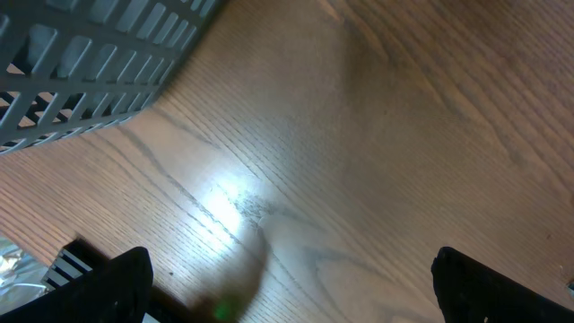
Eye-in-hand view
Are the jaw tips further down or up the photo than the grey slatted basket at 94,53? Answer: In the photo, the jaw tips appear further down.
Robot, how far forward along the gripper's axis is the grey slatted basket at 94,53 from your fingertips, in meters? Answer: Estimated 0.106 m.
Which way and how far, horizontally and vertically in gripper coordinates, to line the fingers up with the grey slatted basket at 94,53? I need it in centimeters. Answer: Move 11.2 cm left and 5.5 cm up.
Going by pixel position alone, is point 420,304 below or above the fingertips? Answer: In the 2D image, point 420,304 is below the fingertips.
